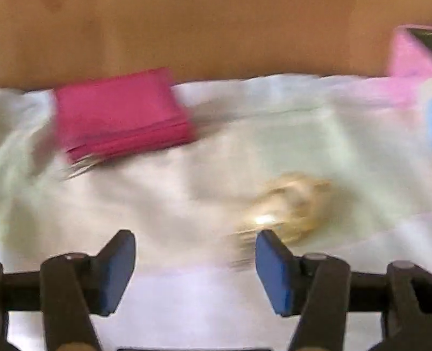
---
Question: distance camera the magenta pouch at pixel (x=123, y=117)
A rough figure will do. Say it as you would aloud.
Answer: Twenty-nine centimetres.

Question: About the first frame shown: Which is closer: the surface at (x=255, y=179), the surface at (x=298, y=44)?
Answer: The surface at (x=255, y=179).

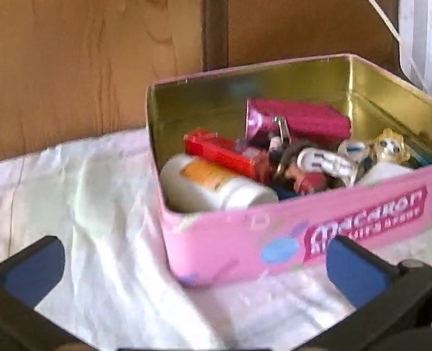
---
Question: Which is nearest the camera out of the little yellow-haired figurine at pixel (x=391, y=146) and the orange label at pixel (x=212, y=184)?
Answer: The orange label.

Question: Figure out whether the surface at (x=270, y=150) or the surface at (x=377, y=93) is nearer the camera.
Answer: The surface at (x=270, y=150).

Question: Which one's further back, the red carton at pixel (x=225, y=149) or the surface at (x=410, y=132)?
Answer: The surface at (x=410, y=132).

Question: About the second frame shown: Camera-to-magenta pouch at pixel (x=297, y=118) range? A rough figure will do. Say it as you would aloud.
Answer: Thirty-seven centimetres.

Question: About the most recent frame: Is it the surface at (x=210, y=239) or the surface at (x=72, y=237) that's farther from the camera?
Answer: The surface at (x=72, y=237).

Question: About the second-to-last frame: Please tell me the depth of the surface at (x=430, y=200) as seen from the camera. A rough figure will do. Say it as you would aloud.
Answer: Twenty-five centimetres.

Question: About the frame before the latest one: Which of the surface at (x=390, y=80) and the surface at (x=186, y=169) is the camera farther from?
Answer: The surface at (x=390, y=80).

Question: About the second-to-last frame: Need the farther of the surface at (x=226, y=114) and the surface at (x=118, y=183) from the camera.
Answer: The surface at (x=226, y=114).

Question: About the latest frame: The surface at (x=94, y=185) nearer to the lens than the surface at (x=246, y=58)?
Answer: Yes.

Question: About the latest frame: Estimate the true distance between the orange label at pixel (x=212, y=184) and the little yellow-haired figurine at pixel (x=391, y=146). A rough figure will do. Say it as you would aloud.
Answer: Twenty centimetres.

